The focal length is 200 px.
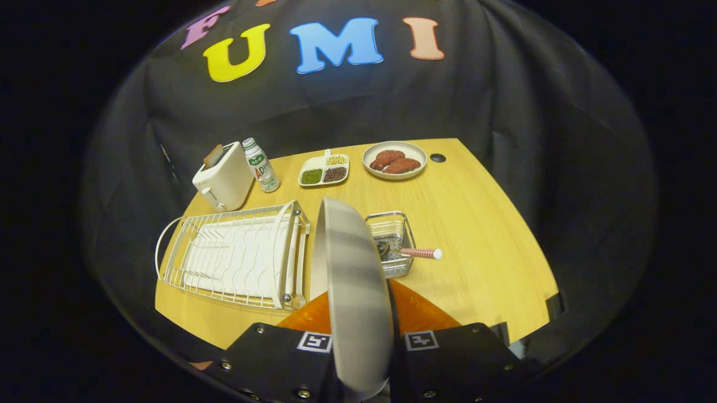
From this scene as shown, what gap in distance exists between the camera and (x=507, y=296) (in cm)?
25.2

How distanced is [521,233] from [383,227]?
1.135ft

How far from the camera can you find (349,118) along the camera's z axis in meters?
0.772

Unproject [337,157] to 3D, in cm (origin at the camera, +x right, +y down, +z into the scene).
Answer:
(-7.3, -17.2, 65.7)

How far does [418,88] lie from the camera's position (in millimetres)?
698

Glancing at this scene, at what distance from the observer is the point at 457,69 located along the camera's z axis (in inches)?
23.89

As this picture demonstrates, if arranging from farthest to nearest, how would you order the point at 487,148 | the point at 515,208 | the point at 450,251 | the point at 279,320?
the point at 487,148 > the point at 515,208 > the point at 450,251 > the point at 279,320

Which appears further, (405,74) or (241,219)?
(405,74)

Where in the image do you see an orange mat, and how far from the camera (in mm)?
(421, 312), 83 mm

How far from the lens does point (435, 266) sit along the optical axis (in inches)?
13.46

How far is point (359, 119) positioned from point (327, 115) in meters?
0.142

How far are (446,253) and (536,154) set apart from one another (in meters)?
0.725

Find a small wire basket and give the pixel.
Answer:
[394, 240]

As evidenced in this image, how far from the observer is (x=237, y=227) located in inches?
18.58

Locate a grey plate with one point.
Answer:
(353,281)

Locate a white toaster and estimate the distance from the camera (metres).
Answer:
[223, 175], 0.452 metres

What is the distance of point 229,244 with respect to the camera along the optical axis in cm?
43.6

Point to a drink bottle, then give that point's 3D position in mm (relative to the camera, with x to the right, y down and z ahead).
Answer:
(260, 165), at (-280, -118, 504)

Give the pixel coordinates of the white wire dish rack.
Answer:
[238, 255]

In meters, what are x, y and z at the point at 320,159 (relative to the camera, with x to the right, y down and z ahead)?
(-0.135, -0.167, 0.662)

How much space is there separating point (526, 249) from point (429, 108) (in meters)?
0.780

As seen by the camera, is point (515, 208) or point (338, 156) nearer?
point (515, 208)

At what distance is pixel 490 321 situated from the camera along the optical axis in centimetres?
22.5
